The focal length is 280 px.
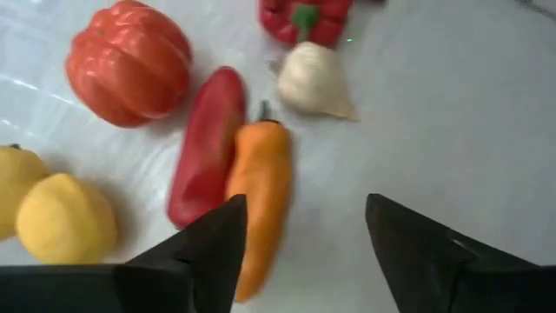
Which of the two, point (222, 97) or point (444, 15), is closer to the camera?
point (222, 97)

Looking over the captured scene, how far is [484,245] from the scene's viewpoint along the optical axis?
66mm

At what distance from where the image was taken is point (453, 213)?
196mm

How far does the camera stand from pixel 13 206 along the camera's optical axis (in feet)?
0.57

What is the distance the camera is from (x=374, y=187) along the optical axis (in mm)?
203

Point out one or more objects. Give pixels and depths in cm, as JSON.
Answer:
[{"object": "red bell pepper", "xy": [303, 20], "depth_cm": 18.5}, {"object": "ribbed tomato", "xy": [130, 60], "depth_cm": 15.9}, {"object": "long red pepper", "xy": [207, 143], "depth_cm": 18.2}, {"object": "long orange pepper", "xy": [260, 196], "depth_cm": 17.3}]

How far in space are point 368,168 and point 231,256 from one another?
147mm

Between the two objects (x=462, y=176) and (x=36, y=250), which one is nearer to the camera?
(x=36, y=250)

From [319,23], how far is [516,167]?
17.2 centimetres

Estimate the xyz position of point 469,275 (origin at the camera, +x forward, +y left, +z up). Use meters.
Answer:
(0.055, -0.037, -0.023)

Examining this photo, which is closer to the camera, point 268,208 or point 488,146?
point 268,208

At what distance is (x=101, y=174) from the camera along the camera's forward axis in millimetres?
221

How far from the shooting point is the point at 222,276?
3.04 inches

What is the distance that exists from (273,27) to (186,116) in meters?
0.10

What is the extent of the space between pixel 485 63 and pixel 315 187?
0.16 m

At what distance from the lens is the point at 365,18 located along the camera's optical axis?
224mm

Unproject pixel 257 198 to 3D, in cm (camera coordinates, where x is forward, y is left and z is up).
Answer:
(17.3, 1.4, -2.4)

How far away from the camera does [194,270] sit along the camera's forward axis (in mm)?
59
